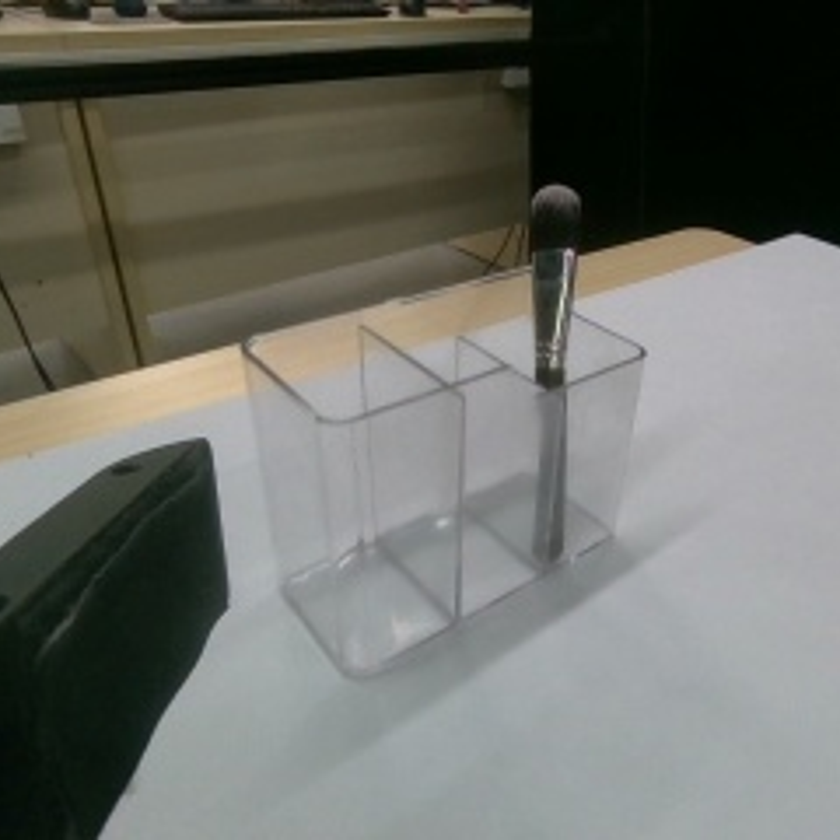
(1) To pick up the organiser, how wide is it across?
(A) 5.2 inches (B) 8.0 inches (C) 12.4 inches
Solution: A
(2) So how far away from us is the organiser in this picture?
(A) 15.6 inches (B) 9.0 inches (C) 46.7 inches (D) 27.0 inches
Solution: B
